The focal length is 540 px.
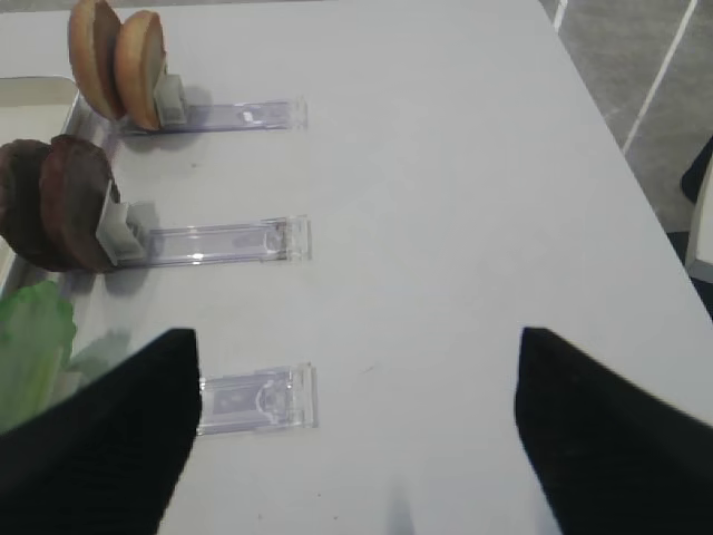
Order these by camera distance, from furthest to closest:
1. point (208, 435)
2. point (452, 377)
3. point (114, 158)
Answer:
point (114, 158), point (452, 377), point (208, 435)

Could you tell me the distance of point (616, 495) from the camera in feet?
0.263

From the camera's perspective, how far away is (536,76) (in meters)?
0.543

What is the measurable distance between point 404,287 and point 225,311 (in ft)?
0.414

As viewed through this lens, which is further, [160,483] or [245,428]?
[245,428]

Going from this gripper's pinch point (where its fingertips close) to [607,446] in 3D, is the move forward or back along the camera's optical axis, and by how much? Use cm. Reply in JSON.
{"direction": "back", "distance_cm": 3.9}

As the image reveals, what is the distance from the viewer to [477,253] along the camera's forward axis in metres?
0.405

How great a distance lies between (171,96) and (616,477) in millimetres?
465

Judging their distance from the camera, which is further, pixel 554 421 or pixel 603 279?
pixel 603 279

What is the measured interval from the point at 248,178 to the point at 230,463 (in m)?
0.231

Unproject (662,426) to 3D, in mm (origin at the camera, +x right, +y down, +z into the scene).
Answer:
(43, 25, 78)

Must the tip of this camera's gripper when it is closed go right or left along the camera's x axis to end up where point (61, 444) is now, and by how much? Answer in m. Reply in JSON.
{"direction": "left", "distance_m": 0.039}

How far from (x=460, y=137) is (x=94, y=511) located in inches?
17.72

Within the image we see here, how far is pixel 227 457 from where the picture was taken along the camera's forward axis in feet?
1.031

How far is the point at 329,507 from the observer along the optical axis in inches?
11.71

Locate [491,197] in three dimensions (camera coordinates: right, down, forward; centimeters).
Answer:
(10.7, -4.3, 44.0)

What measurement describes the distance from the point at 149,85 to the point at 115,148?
70mm

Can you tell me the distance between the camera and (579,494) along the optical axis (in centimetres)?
9.3

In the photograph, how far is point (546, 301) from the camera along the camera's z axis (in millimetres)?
379

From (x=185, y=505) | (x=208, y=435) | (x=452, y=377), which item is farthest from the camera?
(x=452, y=377)

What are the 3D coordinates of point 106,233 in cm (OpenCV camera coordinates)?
(-17.1, -1.2, 37.0)

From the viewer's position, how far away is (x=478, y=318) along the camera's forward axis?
37.0cm

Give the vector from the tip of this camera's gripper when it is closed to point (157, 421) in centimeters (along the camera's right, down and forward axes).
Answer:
(-3.6, 0.6, -2.4)

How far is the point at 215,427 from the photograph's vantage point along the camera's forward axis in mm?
325

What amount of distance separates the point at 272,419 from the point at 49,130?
0.353m

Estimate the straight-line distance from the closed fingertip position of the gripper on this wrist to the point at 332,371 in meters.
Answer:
0.230

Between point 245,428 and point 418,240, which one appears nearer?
point 245,428
